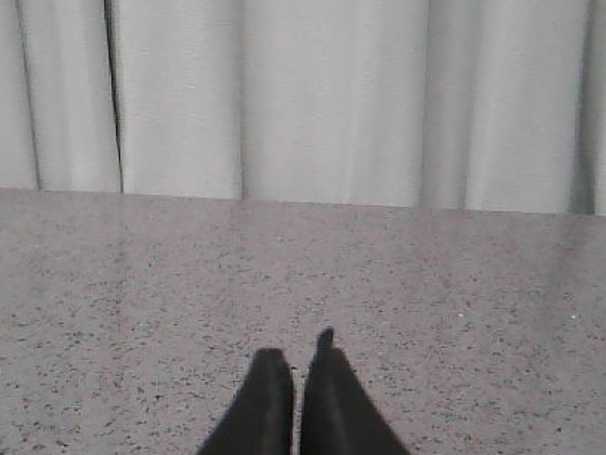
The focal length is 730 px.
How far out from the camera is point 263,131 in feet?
2.15

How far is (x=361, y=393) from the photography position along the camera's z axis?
0.10 metres

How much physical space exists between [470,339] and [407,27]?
0.28 m

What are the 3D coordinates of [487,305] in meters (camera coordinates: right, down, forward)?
(0.118, 0.050, 0.473)

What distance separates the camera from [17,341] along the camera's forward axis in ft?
1.35

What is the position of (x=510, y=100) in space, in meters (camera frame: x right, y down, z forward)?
(0.177, -0.108, 0.622)

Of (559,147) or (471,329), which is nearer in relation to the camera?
(471,329)

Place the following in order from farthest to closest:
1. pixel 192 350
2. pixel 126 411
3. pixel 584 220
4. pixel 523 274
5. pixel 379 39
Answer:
pixel 584 220 > pixel 379 39 > pixel 523 274 > pixel 192 350 > pixel 126 411

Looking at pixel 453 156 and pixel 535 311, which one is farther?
pixel 453 156

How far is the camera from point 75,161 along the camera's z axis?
644 mm

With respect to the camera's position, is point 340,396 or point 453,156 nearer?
point 340,396

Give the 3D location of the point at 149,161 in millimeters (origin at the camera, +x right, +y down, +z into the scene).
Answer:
(-135, -58, 639)

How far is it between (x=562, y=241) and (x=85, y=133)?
1.335 feet

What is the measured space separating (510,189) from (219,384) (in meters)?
0.37

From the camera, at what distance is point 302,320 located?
1.451 feet

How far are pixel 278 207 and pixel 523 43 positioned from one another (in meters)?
0.25

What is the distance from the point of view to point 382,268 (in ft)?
1.70

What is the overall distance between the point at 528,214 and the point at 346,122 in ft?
0.58

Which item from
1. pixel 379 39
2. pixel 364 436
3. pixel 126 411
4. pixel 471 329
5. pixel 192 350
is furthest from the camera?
pixel 379 39

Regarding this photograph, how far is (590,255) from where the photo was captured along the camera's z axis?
561mm

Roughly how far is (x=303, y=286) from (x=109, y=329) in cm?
13.0

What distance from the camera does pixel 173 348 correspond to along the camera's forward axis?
408 millimetres

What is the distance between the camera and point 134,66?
0.61 metres
